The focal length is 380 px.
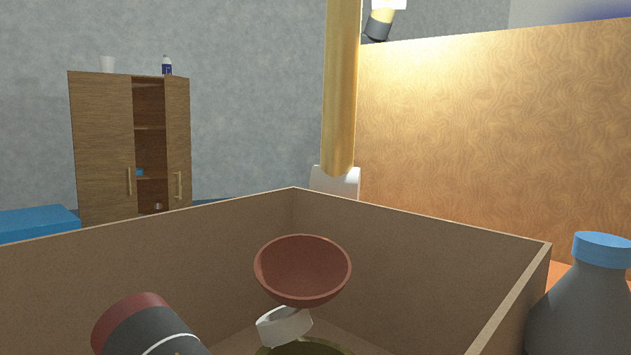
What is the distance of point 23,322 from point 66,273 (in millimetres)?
42

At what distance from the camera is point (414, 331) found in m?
0.412

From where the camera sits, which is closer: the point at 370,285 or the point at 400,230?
the point at 400,230

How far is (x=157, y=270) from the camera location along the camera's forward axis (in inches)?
14.47

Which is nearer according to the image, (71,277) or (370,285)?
(71,277)

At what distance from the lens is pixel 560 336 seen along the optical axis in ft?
0.750

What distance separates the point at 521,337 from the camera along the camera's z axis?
26.2 centimetres

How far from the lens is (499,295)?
35.0 centimetres

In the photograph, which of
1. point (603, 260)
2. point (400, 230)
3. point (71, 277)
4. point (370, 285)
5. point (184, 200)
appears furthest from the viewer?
point (184, 200)

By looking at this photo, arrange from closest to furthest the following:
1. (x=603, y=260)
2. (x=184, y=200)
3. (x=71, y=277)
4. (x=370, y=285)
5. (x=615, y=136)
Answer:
(x=603, y=260)
(x=71, y=277)
(x=370, y=285)
(x=615, y=136)
(x=184, y=200)

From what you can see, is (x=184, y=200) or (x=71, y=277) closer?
(x=71, y=277)

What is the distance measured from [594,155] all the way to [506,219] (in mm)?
196

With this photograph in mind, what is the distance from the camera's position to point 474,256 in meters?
0.361

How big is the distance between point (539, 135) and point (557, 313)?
59.0 centimetres

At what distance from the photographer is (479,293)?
0.361m

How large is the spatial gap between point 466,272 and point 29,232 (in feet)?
5.516

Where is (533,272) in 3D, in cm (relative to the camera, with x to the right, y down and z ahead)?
(14.9, 6.5, 26.1)

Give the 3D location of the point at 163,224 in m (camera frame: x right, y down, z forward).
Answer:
(-0.146, 0.045, 0.365)

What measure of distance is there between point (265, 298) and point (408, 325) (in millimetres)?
183

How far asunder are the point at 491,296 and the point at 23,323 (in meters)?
0.391

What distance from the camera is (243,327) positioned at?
468 millimetres

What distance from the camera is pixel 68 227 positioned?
1572mm

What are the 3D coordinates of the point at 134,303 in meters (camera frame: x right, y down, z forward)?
(-0.100, 0.070, 0.212)
